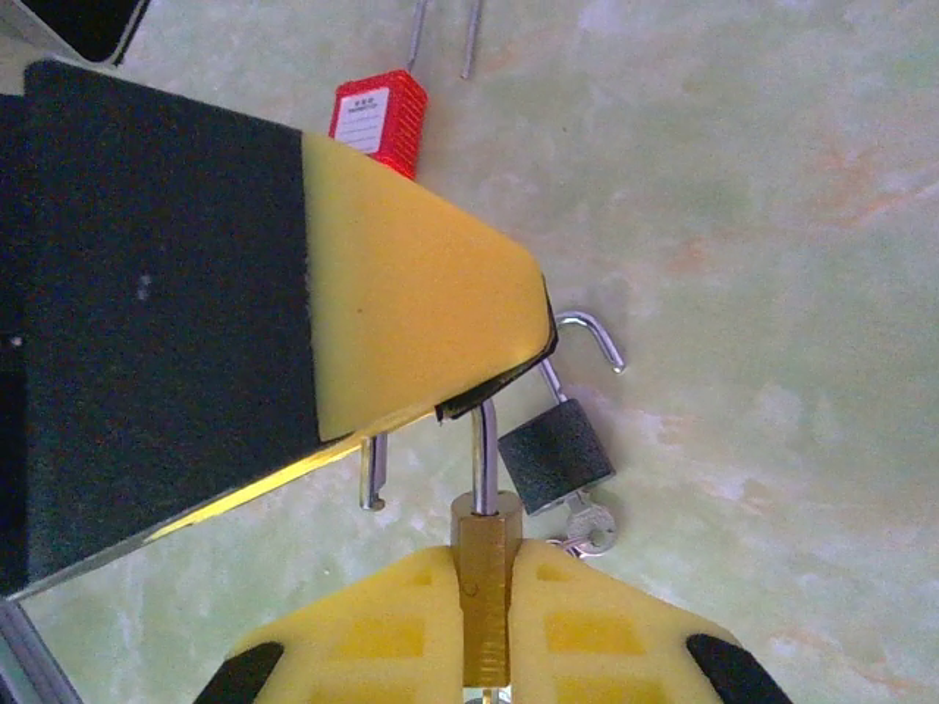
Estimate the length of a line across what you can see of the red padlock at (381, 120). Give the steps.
Physical size ≈ 4.1 cm
Edge pixels: (333, 112), (422, 127)
Apparent size = √((422 - 333)² + (127 - 112)²) = 90 px
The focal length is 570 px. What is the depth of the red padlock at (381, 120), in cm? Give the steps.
Depth = focal length · physical size / apparent size = 570 · 4.1 / 90 = 26.0 cm
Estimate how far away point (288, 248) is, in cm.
6.3
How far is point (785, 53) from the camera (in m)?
0.19
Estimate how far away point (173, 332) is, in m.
0.06
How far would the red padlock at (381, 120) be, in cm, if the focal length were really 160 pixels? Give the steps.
Depth = focal length · physical size / apparent size = 160 · 4.1 / 90 = 7.3 cm
